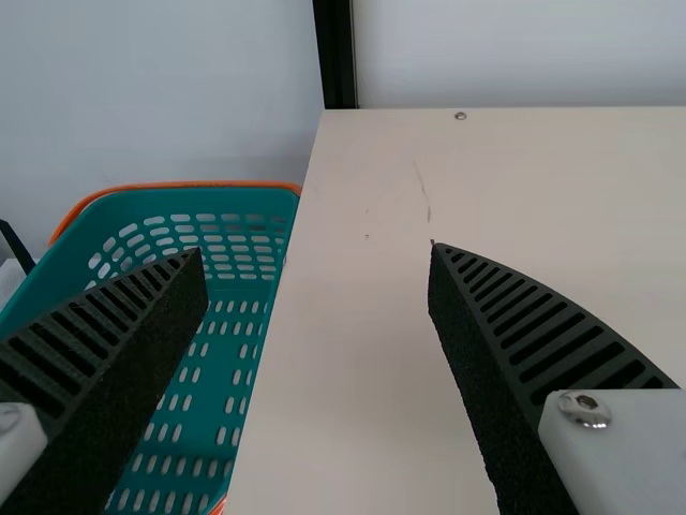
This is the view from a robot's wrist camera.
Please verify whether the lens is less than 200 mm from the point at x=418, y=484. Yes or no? No
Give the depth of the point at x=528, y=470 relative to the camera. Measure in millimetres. ~73 mm
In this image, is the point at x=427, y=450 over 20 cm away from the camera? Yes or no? Yes
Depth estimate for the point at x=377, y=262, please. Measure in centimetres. ~35.8 cm
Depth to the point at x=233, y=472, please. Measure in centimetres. ~25.8 cm
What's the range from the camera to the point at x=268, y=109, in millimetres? ~586 mm
